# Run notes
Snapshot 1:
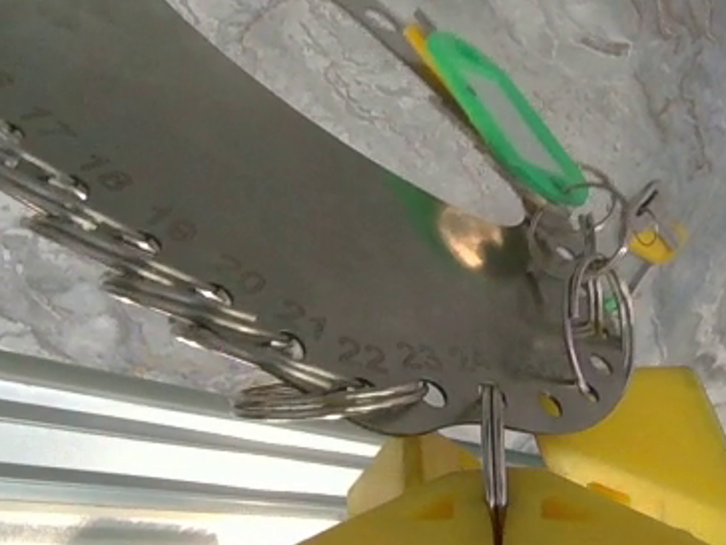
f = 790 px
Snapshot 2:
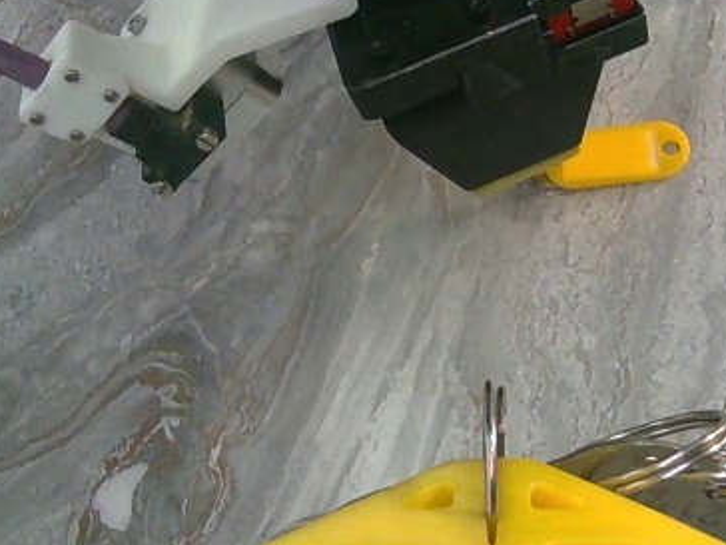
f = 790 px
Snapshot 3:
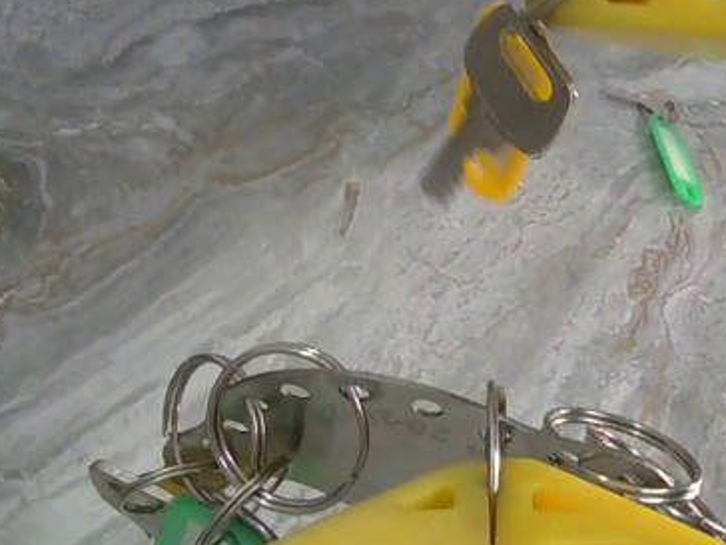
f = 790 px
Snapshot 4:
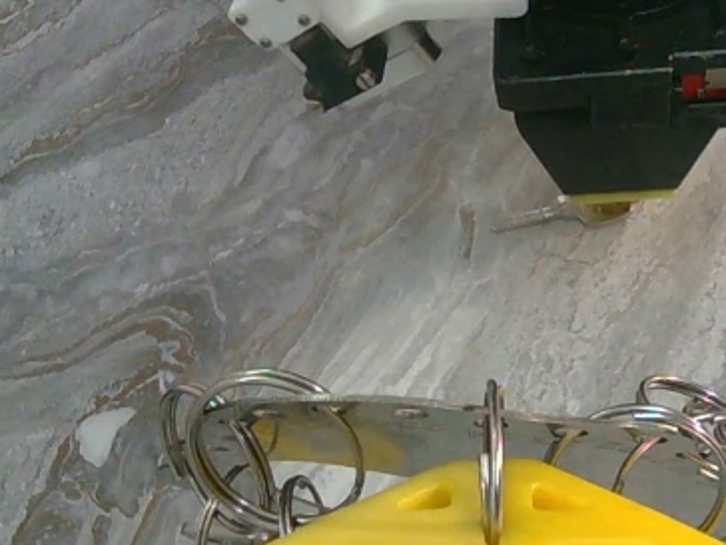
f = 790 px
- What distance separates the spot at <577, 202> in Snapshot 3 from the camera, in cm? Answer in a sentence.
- The spot at <577, 202> in Snapshot 3 appears at a camera distance of 31.4 centimetres.
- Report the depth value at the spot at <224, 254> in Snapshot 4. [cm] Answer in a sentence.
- The spot at <224, 254> in Snapshot 4 sits 32.0 centimetres from the camera.
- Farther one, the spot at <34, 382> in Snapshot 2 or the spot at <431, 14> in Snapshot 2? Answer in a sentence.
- Between the spot at <431, 14> in Snapshot 2 and the spot at <34, 382> in Snapshot 2, the one that lies farther from the camera is the spot at <34, 382> in Snapshot 2.
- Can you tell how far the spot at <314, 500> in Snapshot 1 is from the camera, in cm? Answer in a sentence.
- Along the camera's viewing axis, the spot at <314, 500> in Snapshot 1 is 40.7 centimetres out.
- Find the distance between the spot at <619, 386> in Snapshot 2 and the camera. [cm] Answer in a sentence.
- In camera coordinates, the spot at <619, 386> in Snapshot 2 has a depth of 22.4 centimetres.
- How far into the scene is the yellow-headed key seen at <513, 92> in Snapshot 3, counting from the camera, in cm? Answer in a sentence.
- The distance between the lens and the yellow-headed key seen at <513, 92> in Snapshot 3 is 13.1 centimetres.
